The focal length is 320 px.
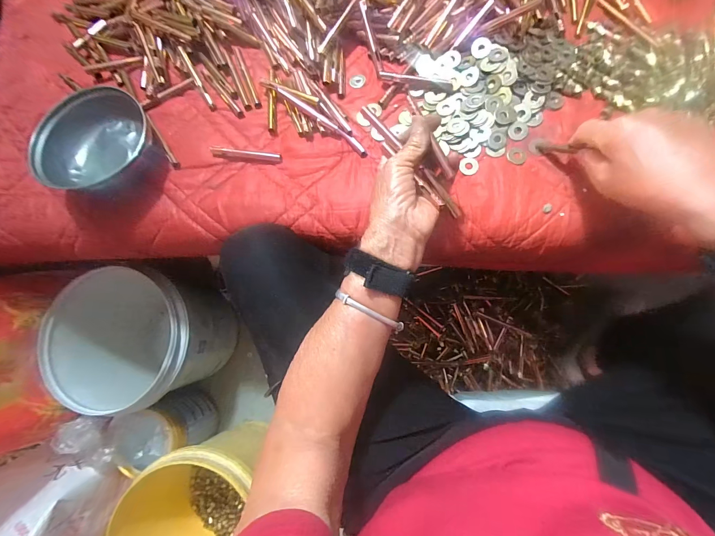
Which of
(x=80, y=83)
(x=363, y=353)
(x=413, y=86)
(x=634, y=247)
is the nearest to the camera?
(x=363, y=353)

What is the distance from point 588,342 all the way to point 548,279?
155 millimetres

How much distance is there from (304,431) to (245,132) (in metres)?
0.362

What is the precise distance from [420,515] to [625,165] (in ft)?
1.031

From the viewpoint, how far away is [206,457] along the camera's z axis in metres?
0.560

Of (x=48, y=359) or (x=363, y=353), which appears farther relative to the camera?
(x=48, y=359)

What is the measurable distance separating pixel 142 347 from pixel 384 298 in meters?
0.796

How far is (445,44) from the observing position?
398 mm

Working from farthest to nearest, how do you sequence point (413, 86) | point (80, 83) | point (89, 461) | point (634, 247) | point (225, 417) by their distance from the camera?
point (225, 417) > point (89, 461) > point (80, 83) > point (413, 86) > point (634, 247)

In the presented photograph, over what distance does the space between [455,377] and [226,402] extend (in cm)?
58.8

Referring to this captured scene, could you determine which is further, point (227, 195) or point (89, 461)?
point (89, 461)

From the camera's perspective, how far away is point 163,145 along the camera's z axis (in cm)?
41.3

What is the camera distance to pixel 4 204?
1.351 ft

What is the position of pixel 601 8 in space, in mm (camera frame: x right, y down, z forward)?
(299, -319, 393)

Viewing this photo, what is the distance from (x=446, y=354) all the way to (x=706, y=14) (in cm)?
58.6

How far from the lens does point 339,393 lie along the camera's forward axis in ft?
0.916

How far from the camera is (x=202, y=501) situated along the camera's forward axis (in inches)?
30.12

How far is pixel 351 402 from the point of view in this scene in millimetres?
286

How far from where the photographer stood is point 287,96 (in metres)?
0.398

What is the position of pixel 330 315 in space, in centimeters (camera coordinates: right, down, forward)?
(-2.5, 4.4, 29.8)

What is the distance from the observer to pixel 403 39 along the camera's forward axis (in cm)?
40.3

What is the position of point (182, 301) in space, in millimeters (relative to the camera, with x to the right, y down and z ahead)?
(-325, 62, 598)

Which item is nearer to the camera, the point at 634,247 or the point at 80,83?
the point at 634,247
